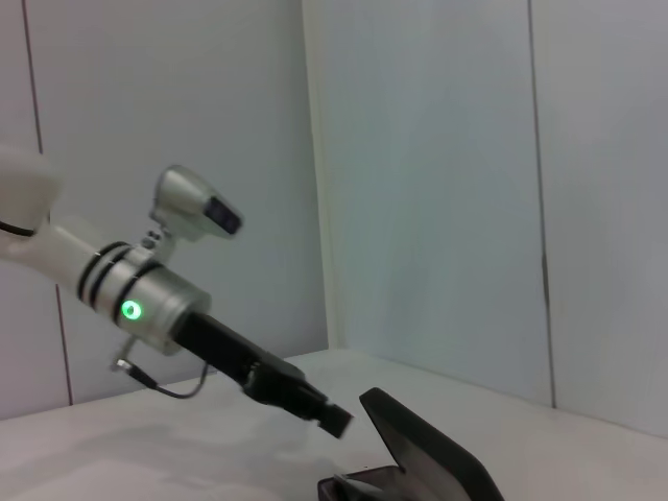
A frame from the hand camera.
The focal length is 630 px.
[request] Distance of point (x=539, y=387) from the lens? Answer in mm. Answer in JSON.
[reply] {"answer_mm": 661}
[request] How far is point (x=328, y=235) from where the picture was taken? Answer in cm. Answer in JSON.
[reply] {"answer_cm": 96.4}
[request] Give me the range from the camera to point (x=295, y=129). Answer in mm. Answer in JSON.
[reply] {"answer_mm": 935}
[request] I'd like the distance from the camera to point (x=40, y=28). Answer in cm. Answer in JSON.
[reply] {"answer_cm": 73.2}
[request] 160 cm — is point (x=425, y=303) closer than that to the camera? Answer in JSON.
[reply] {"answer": true}
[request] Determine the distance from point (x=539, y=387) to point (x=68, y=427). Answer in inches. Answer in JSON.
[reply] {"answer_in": 20.0}
